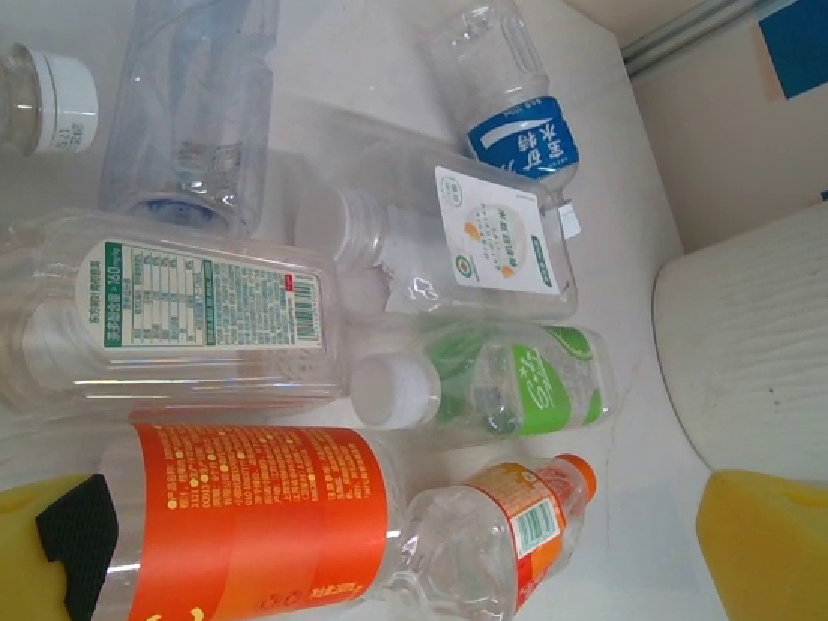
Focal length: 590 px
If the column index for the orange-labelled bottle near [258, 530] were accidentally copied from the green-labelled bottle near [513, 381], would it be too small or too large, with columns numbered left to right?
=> Too large
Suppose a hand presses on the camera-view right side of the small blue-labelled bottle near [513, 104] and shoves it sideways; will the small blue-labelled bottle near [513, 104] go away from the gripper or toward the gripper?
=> Toward the gripper
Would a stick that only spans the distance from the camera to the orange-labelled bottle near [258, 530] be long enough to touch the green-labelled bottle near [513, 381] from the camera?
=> No
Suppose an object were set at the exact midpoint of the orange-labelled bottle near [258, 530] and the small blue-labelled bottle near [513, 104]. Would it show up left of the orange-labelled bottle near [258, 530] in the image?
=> No
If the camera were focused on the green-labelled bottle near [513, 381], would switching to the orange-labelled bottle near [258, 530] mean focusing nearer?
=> Yes
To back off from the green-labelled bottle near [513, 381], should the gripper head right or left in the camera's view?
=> Left
